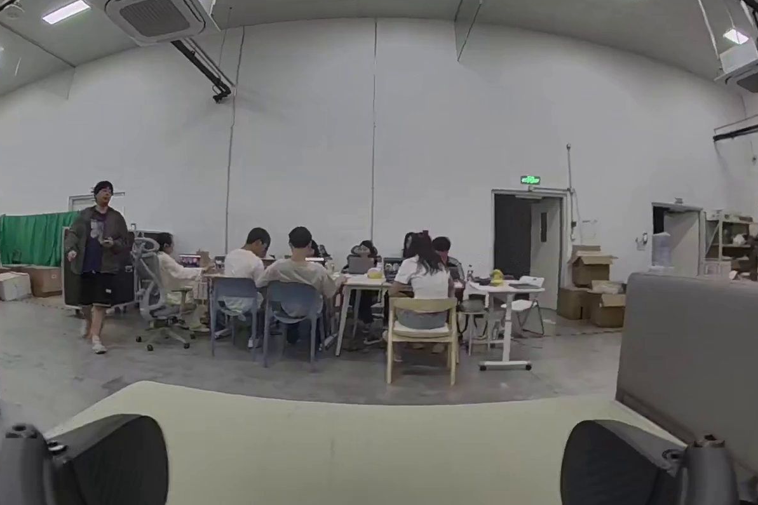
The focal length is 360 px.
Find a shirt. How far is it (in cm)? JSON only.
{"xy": [425, 282], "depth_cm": 284.7}
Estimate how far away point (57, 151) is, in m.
6.197
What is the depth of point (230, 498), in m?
0.669
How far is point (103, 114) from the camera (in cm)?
617.2
